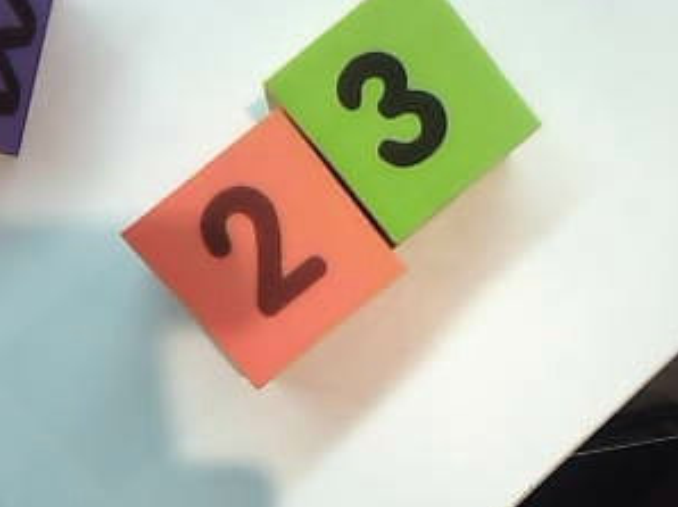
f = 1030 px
**What is the distance between the camera and the lime green block at x=401, y=96 (mm)? No need to be exact. Tell me briefly.**
About 260 mm from the camera.

**Could a parallel gripper set to 90 mm close around the lime green block at x=401, y=96?**
Yes.

